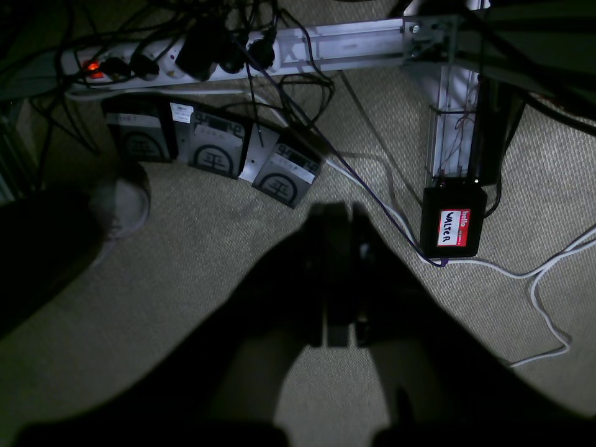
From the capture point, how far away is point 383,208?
24.27 inches

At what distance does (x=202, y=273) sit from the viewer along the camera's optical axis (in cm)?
74.4

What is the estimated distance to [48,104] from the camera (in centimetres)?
57.8

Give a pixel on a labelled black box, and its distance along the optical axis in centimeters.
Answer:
(453, 223), 53.0 centimeters

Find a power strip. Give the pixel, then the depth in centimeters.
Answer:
(177, 58), 43.3 centimeters

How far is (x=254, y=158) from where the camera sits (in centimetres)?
59.0

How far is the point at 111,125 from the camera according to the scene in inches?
22.41

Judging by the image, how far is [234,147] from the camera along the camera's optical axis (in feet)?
1.840

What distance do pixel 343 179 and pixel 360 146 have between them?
0.066 m

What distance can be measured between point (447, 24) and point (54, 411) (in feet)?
4.616

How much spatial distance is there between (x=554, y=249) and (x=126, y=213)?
2.773 ft

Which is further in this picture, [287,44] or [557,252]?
[557,252]

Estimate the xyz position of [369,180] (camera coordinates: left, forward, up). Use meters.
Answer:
(-0.128, 0.593, 0.076)

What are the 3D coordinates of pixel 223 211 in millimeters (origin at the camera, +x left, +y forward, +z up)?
(139, 662, 23)

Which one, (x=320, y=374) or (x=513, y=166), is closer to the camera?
(x=513, y=166)

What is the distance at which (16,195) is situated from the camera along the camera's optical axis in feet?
2.011

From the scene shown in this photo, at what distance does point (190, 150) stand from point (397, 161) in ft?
1.138

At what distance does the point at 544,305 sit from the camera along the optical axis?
72.3cm
